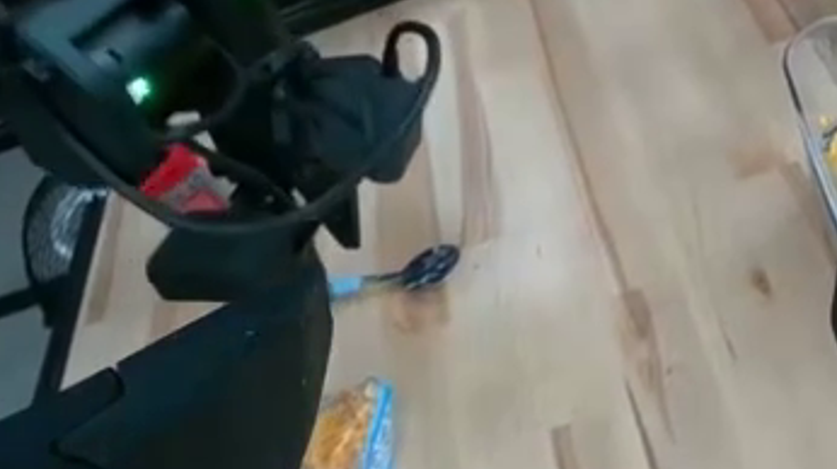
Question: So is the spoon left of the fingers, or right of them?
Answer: left

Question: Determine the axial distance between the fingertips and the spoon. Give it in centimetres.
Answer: around 33.2 centimeters

